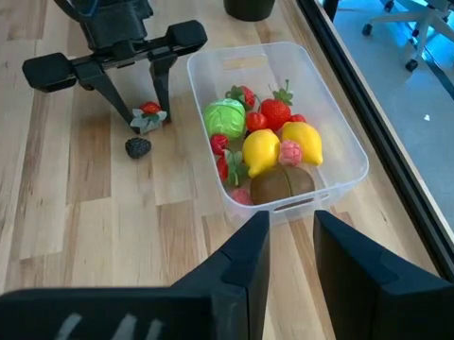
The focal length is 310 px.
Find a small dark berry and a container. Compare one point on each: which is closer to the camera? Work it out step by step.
Small dark berry: pixel (138, 145), depth ≈ 33.6 cm
Container: pixel (257, 66), depth ≈ 40.4 cm
Comparison: 33.6 < 40.4
Closer to the camera: small dark berry
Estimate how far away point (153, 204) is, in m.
0.32
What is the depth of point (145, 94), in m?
0.40
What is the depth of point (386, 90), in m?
1.72
